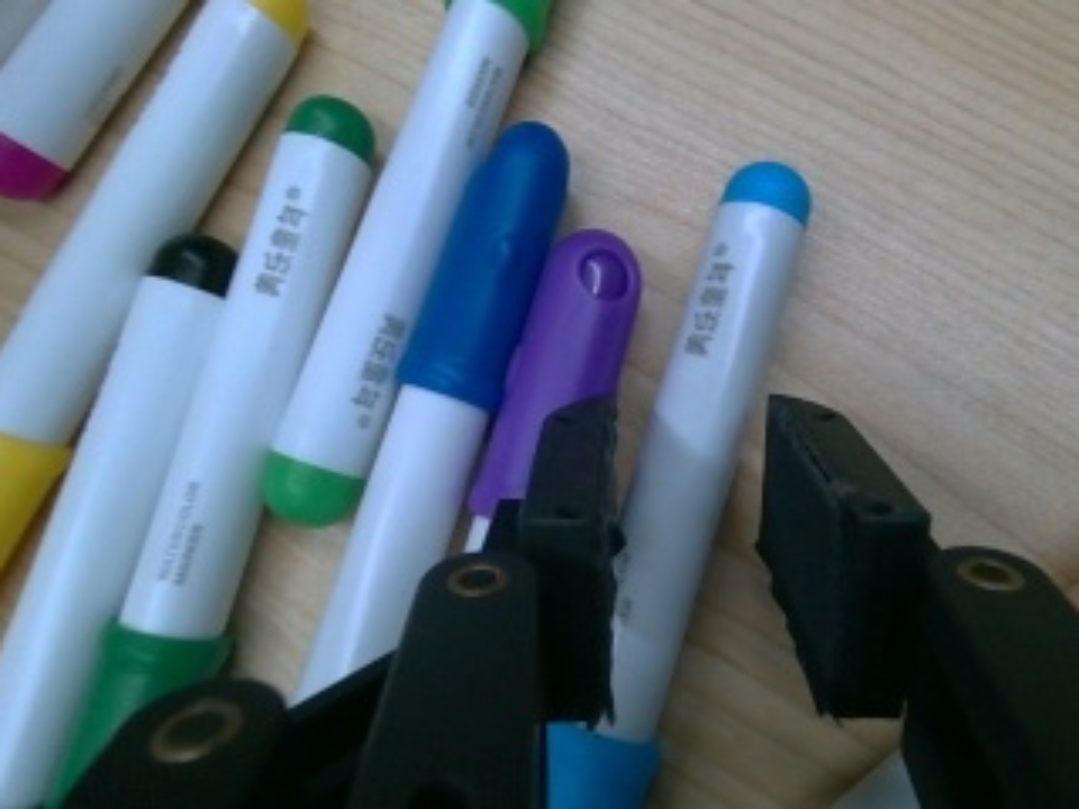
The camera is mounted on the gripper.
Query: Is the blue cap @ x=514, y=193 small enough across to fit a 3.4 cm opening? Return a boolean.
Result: true
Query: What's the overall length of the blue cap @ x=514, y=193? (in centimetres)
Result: I'd put the blue cap @ x=514, y=193 at 4.6 cm.
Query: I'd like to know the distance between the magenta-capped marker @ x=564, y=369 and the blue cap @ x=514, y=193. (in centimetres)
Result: About 3.0 cm.
